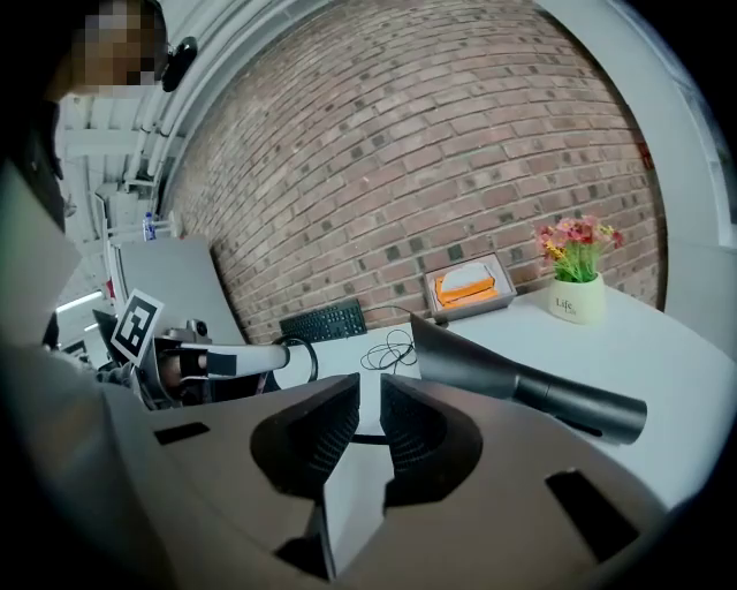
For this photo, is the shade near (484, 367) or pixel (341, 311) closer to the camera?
the shade near (484, 367)
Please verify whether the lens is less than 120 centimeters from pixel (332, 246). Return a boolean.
true
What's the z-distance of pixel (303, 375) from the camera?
~45.6 centimeters
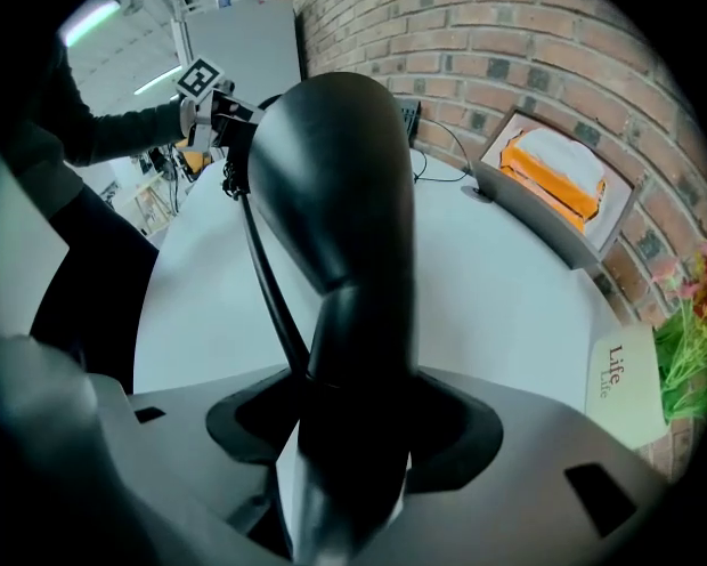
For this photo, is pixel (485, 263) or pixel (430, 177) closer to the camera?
pixel (485, 263)
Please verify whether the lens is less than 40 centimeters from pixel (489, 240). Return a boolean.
true
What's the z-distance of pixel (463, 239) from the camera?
~17.7 centimeters
